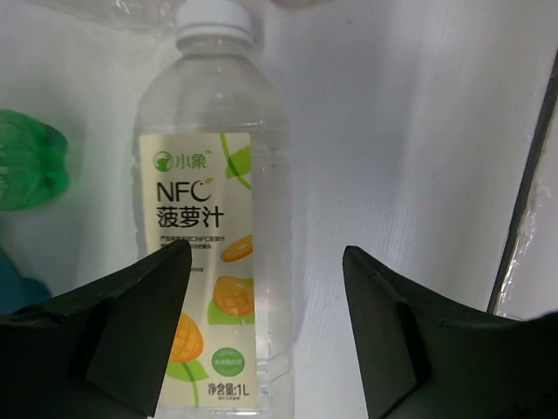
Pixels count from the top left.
Query: In a mirrored copy of this image, which would be further left, the green bottle at (33, 176) or the labelled bottle at (212, 169)?
Result: The labelled bottle.
Query: After mirroring the image left-to-right, would the labelled bottle at (212, 169) sit to the left or right of the green bottle at (33, 176)?
Result: Left.
